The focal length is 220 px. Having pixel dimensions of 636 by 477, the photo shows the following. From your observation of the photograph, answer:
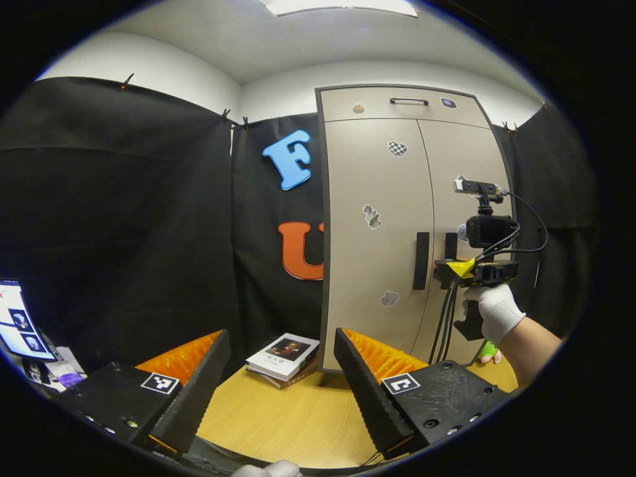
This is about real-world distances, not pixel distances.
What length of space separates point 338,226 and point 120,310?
0.833m

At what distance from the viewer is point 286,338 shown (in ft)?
2.721

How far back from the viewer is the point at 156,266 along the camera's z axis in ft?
2.097

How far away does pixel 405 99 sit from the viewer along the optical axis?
17.59 inches

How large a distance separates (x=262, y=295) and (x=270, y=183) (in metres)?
0.659

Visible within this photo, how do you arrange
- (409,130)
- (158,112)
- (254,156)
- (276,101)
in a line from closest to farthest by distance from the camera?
(409,130) → (158,112) → (254,156) → (276,101)

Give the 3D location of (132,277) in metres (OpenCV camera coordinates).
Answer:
(-0.676, 0.166, 0.545)

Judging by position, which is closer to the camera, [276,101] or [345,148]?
[345,148]

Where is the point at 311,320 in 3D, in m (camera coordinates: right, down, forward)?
(-0.025, 0.473, 1.009)

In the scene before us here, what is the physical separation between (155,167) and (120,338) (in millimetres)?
796

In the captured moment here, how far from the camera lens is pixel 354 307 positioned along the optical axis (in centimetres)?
51.3

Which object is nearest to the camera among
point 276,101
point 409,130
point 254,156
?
point 409,130

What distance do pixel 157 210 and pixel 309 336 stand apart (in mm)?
1000

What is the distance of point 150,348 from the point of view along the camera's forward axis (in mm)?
549

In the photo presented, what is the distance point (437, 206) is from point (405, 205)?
0.085 meters

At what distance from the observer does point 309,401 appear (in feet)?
1.649

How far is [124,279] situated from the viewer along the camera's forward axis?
1.691 feet

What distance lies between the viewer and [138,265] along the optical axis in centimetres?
57.1

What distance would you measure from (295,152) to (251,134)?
321 millimetres

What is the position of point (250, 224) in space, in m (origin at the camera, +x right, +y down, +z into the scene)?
(-0.336, -0.079, 1.023)

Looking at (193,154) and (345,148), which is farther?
(193,154)

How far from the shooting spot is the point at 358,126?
1.589 feet
